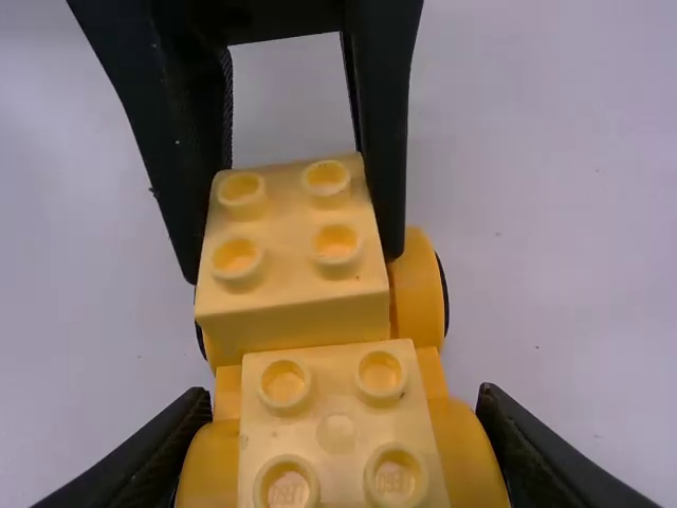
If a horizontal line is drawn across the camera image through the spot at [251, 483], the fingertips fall above it.
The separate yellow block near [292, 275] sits 1.5 inches from the gripper's fingertips.
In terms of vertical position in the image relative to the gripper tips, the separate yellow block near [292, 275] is further up.
